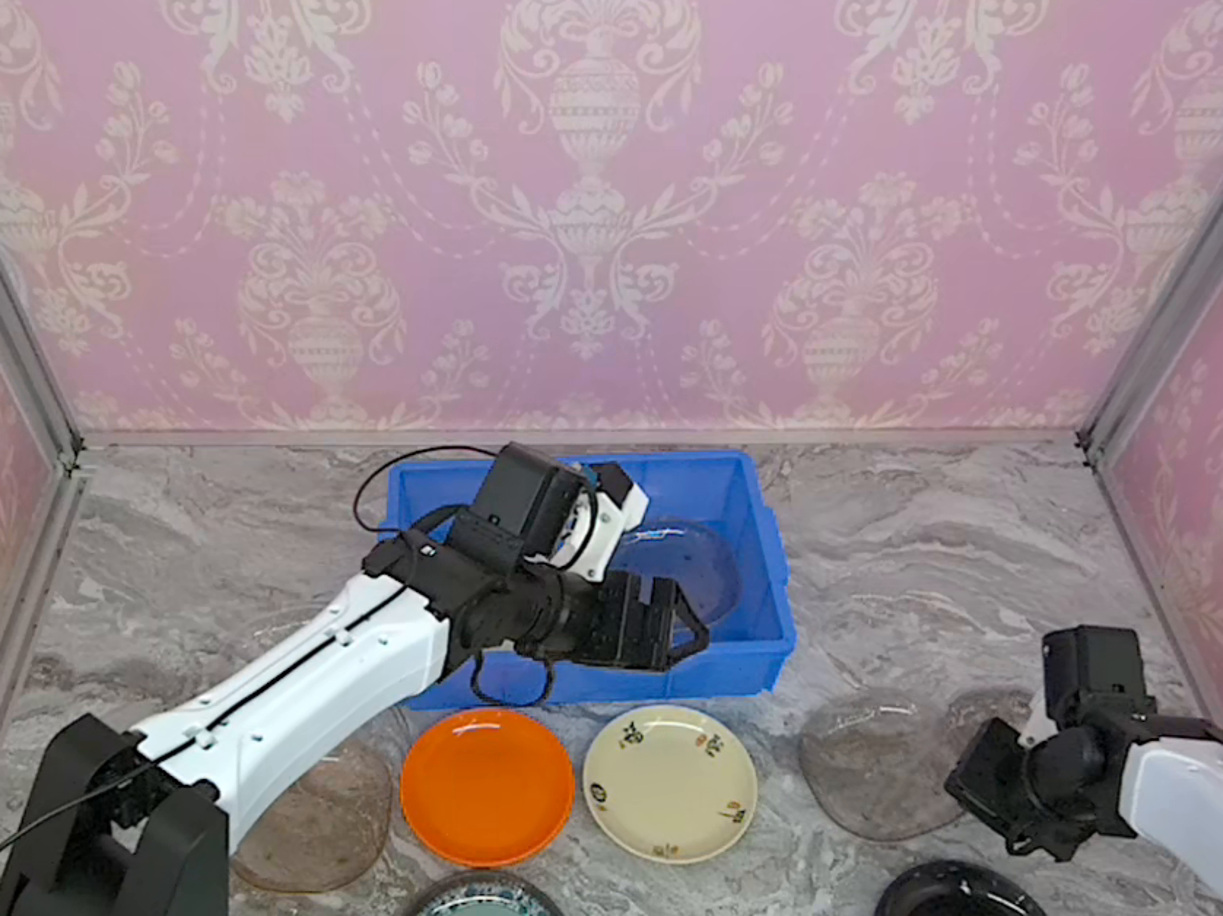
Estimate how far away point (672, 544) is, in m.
1.106
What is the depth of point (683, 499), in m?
1.134
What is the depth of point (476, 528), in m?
0.684
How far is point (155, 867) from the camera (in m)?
0.463
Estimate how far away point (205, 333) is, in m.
1.166
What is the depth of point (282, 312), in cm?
114.1
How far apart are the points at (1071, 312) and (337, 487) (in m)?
0.805
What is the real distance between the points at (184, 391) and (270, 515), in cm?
19.4
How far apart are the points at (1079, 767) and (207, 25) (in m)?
0.874
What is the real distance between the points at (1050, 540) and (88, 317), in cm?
104.7
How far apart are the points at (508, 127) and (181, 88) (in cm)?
29.0
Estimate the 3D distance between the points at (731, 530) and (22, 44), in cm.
79.3
